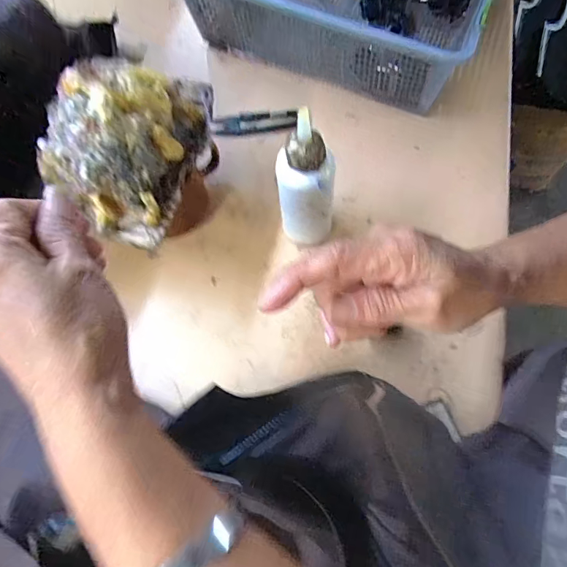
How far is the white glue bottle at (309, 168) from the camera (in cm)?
34.2
